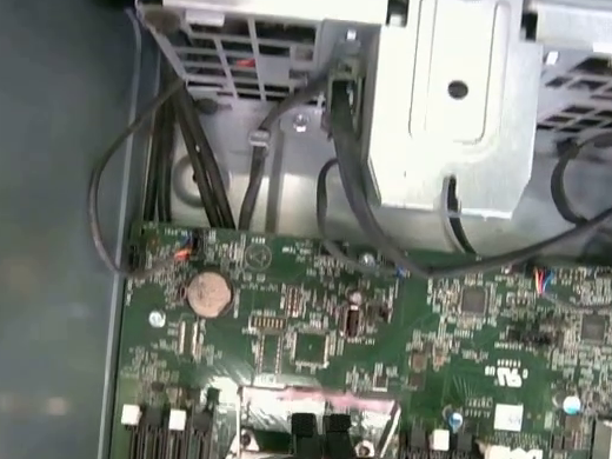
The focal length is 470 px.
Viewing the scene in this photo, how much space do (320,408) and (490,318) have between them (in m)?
0.090

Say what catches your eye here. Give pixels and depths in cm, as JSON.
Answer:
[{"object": "metal drive cage", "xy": [458, 93], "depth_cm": 14.0}]

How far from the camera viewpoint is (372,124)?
0.451 feet

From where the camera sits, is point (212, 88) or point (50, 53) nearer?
point (50, 53)

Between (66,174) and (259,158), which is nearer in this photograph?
(66,174)

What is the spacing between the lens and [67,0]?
14.6 cm

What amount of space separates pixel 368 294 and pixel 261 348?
56 millimetres

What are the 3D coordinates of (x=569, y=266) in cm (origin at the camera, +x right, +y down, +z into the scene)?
(12.5, 1.8, 22.5)

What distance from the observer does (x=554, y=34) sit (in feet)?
0.471

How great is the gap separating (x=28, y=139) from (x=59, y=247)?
39 millimetres

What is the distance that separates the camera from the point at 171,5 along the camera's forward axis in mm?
140

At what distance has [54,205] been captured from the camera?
0.482ft

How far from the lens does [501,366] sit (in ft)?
0.717

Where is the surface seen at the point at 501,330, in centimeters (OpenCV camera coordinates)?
(9.2, 4.7, 21.9)

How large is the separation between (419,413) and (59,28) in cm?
20.9

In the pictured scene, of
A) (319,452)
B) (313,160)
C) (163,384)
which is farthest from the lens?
(313,160)

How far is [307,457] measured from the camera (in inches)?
4.57

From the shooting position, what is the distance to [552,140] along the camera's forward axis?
23.9 cm
